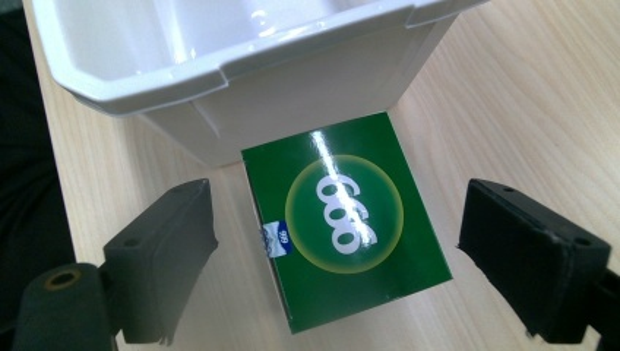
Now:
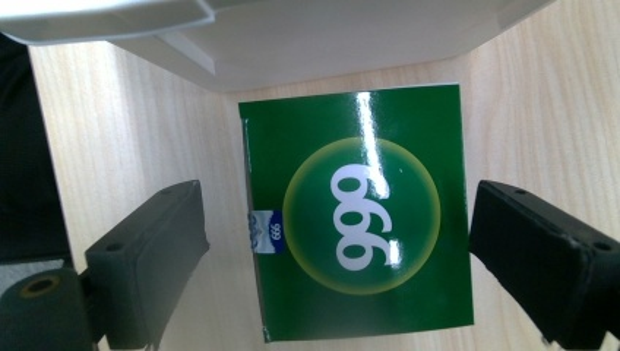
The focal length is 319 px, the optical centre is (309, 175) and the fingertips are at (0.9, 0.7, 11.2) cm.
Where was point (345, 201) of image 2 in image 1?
[330, 202]
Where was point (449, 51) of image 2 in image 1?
[381, 103]
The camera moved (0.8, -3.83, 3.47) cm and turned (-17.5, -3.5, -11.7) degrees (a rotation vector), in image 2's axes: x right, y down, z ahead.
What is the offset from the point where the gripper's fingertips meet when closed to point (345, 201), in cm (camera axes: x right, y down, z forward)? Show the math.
Same point in image 1: (330, 202)
Lens distortion: small
Without the rotation = (330, 202) rotated by (17.5, 3.5, 11.7) degrees = (354, 110)
Disparity in y = 110 - 201 = -91 px
Pixels from centre = 110 - 175 = -65 px
Depth = (focal length × move down - pixels from centre × move ahead) / disparity = (319 × (-3.83) - (-65) × 3.47) / (-91) = (-1221.77 - (-225.55)) / (-91) = -996.22 / (-91) = 10.9 cm
Right of the camera = (x - centre x) × depth / focal length = (345 - 309) × 10.9 / 319 = 1.2 cm
Down from the camera = (y - centre y) × depth / focal length = (201 - 175) × 10.9 / 319 = 0.9 cm
Offset = (right, down, depth) - fingertips = (1.2, 0.9, 10.9) - (0.9, 0.7, 11.2) = (0.3, 0.2, -0.3) cm
Would closing now pinch that exact spot? yes
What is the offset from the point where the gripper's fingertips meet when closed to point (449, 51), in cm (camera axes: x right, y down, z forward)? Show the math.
Same point in image 1: (381, 103)
Lens distortion: small
Without the rotation = (381, 103) rotated by (17.5, 3.5, 11.7) degrees = (438, 9)
Disparity in y = 9 - 51 = -42 px
Pixels from centre = 9 - 175 = -166 px
Depth = (focal length × move down - pixels from centre × move ahead) / disparity = (319 × (-3.83) - (-166) × 3.47) / (-42) = (-1221.77 - (-576.02)) / (-42) = -645.75 / (-42) = 15.4 cm
Right of the camera = (x - centre x) × depth / focal length = (449 - 309) × 15.4 / 319 = 6.8 cm
Down from the camera = (y - centre y) × depth / focal length = (51 - 175) × 15.4 / 319 = -6.0 cm
Offset = (right, down, depth) - fingertips = (6.8, -6.0, 15.4) - (0.9, 0.7, 11.2) = (5.9, -6.7, 4.2) cm
Would closing now pinch that exact spot? no
